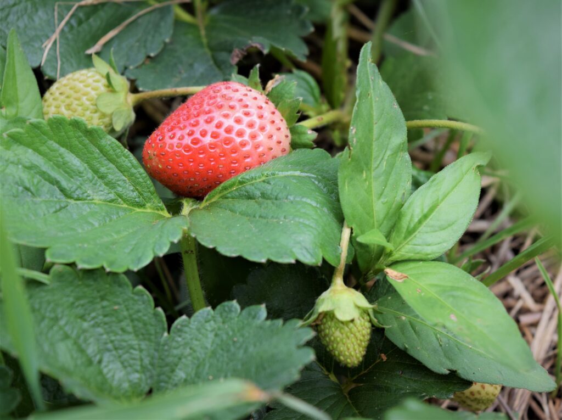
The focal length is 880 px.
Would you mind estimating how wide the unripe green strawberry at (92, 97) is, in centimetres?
2 cm
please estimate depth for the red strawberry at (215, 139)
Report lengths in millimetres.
214 mm
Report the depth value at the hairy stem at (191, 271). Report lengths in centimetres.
21 cm
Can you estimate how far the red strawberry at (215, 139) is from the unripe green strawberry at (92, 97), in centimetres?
4 cm
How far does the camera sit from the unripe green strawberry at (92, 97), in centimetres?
23 cm
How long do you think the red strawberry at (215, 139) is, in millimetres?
35 mm
